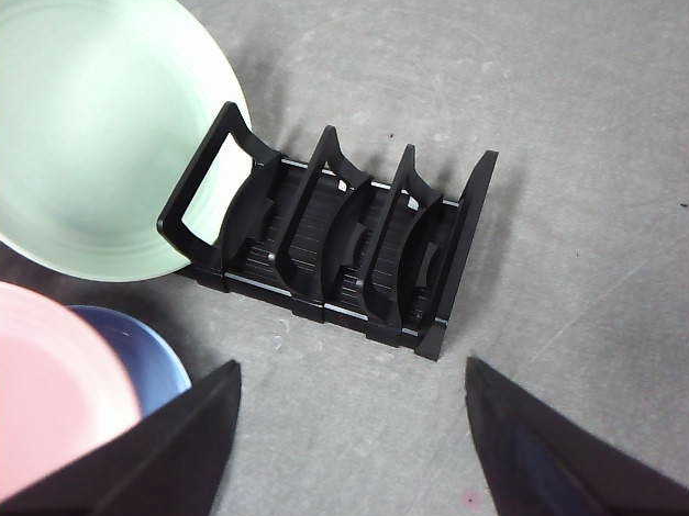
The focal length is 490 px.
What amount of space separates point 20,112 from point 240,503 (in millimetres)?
272

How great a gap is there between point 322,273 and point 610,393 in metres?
0.199

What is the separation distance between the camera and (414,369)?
33.2 cm

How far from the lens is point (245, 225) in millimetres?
358

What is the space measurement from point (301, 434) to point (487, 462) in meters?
0.235

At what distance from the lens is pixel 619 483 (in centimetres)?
6.9

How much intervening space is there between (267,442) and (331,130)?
209 millimetres

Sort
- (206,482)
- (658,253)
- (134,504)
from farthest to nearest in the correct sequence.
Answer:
(658,253) > (206,482) > (134,504)

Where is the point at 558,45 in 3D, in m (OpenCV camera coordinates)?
(0.190, -0.188, 0.437)

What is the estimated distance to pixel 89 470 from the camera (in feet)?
0.250

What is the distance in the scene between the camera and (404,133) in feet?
1.358

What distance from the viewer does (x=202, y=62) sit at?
371 mm

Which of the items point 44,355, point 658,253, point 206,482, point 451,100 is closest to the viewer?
point 206,482

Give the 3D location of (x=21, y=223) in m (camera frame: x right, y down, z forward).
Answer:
(-0.187, -0.020, 0.291)

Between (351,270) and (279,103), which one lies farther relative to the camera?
(279,103)

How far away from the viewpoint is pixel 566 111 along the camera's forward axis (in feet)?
1.334

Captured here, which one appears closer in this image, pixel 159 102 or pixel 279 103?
pixel 159 102

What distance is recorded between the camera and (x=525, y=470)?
0.086 metres

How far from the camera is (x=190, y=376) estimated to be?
34.5 centimetres

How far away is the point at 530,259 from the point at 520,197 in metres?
0.053

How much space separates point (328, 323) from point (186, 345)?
0.335 ft

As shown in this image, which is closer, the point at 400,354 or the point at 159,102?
the point at 400,354

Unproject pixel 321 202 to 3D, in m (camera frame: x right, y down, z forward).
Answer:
(-0.017, -0.042, 0.375)
